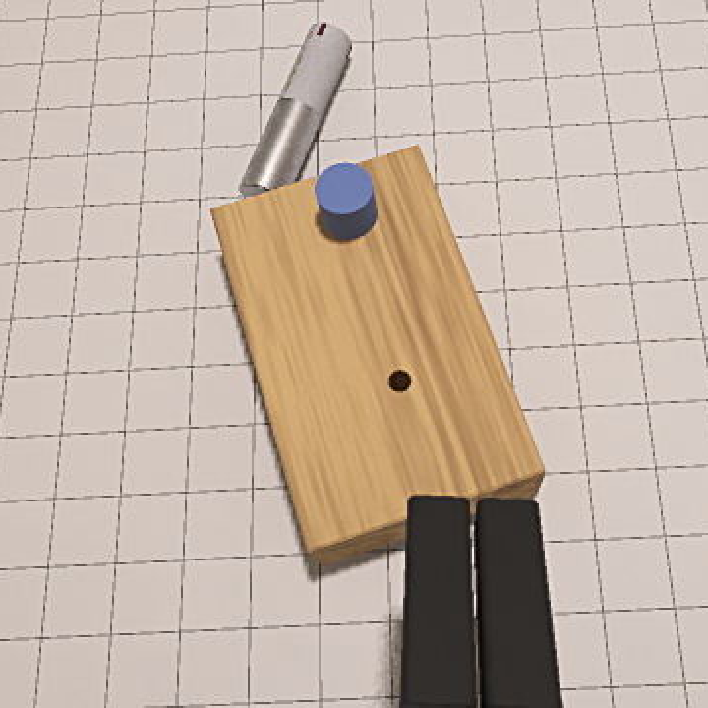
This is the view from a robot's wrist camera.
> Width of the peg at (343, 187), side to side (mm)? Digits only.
11
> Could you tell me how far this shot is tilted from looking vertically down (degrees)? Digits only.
21
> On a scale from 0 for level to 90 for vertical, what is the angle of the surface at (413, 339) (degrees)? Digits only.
0
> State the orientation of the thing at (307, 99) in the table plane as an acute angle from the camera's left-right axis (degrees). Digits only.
70
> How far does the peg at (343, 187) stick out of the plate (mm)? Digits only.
10
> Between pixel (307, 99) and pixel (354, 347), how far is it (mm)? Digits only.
63
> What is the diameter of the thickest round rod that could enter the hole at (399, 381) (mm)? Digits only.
4
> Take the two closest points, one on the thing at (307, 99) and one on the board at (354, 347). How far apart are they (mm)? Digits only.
4
